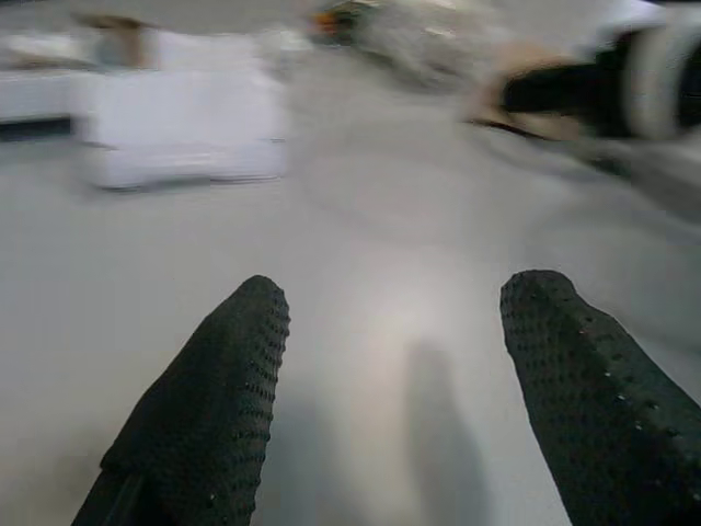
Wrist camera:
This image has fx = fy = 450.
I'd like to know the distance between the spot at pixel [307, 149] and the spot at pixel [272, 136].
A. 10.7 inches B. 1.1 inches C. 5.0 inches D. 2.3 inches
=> B. 1.1 inches
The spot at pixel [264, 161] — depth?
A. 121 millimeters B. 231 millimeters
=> B. 231 millimeters
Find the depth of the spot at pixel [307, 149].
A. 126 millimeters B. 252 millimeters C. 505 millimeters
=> B. 252 millimeters
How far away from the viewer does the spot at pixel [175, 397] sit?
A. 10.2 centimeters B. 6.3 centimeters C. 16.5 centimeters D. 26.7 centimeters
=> B. 6.3 centimeters
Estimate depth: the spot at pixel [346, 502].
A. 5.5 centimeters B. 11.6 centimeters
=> B. 11.6 centimeters
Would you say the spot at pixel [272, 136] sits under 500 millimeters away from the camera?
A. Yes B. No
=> A. Yes
